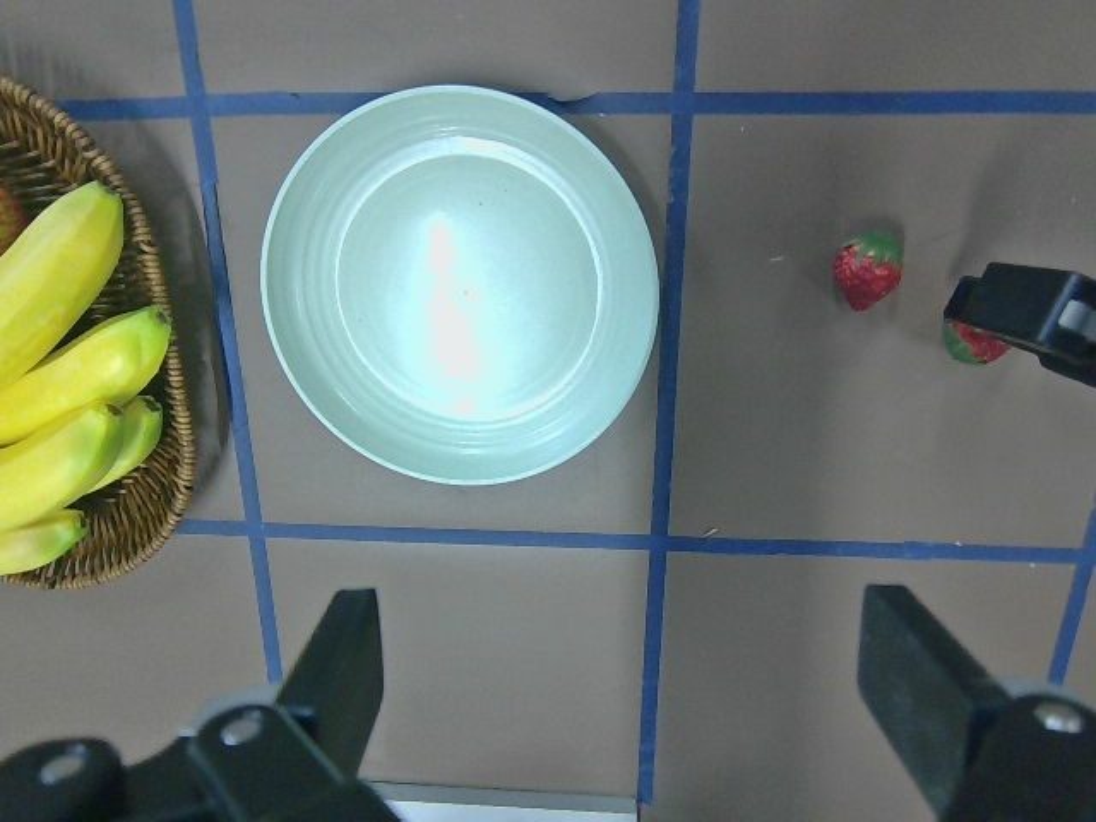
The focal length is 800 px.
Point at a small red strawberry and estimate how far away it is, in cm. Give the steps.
Location: (869, 261)
Opposite edges: (854, 238), (886, 294)
Apparent span = sqrt((886 - 854)**2 + (294 - 238)**2) = 64 px
Real span ~ 3.1 cm
Distance = focal length * real span / apparent span = 800 * 3.1 / 64 = 38.8 cm
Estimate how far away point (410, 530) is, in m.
0.47
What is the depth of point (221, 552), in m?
0.48
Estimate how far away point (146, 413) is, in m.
0.40
